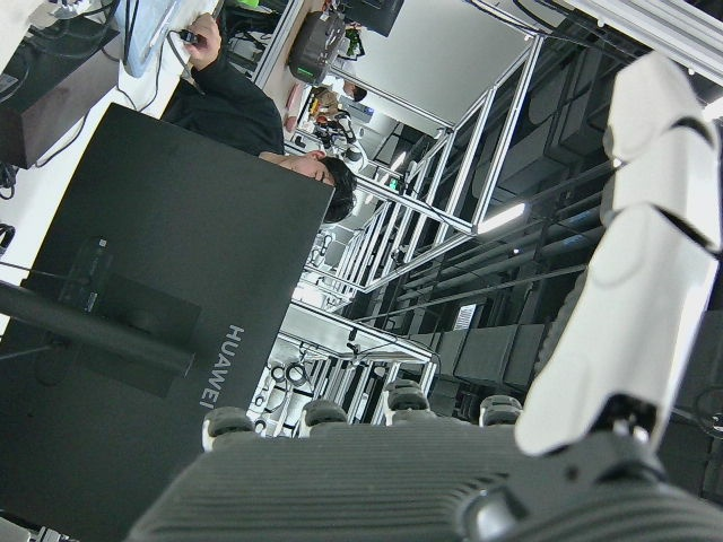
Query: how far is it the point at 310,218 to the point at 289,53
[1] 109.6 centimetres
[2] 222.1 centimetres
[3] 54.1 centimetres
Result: [2]
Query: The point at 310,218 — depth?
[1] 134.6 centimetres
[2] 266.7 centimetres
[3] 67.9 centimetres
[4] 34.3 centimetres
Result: [3]
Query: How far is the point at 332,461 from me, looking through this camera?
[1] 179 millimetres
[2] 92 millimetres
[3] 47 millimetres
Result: [2]
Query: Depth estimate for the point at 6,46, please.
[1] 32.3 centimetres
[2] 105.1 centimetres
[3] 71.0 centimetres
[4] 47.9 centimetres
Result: [4]
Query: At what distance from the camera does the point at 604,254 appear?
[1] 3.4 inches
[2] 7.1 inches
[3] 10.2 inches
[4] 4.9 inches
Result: [1]
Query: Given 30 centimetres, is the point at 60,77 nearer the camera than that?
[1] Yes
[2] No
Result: [2]
